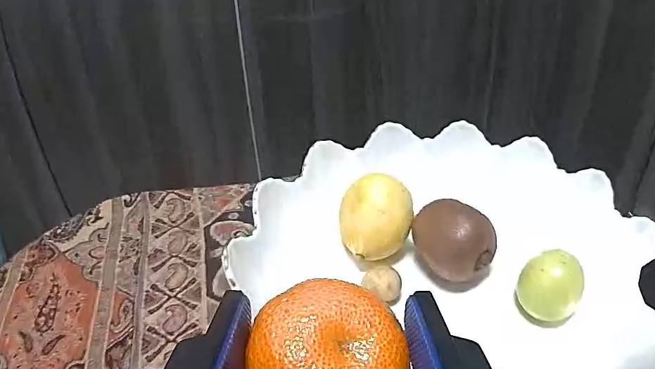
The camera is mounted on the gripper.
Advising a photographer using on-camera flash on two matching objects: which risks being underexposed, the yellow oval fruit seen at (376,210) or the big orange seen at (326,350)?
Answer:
the yellow oval fruit
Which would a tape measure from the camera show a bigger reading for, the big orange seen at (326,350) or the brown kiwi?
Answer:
the brown kiwi
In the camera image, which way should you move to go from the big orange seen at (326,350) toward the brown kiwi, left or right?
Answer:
right
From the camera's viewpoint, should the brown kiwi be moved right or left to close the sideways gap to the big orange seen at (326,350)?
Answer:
left
